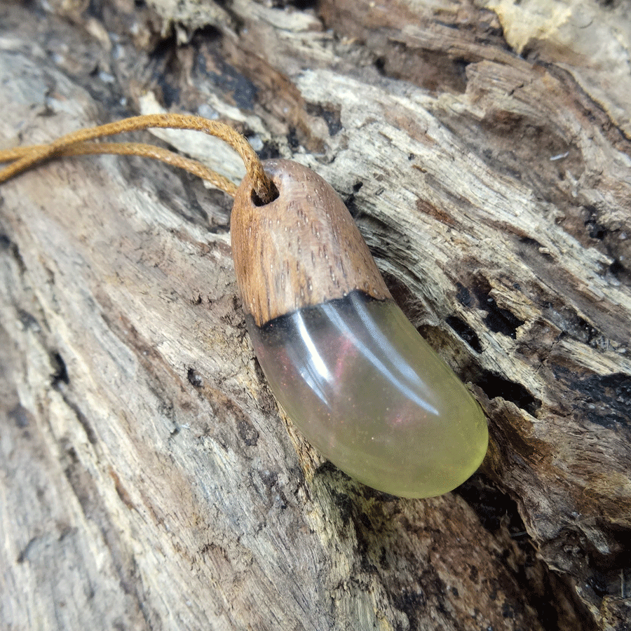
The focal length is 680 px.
the wood and resin pendant at <345, 345> distance from lens - 3 in
viewer distance to the spot at pixel <576, 247> - 3 in
range to the spot at pixel <384, 397> - 3 in
est. distance the spot at pixel <384, 397> to the spot at pixel <476, 240> - 1 in
